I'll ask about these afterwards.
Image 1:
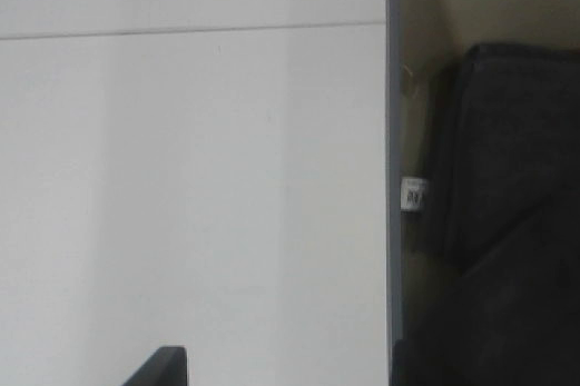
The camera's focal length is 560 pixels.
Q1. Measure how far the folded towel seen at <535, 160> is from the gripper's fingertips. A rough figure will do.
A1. ~357 mm

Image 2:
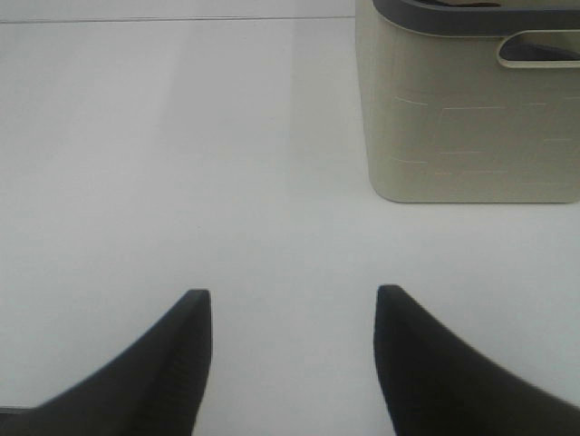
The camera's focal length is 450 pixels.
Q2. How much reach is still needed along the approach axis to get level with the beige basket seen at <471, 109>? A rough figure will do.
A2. ~255 mm

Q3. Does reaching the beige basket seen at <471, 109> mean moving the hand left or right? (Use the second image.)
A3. right

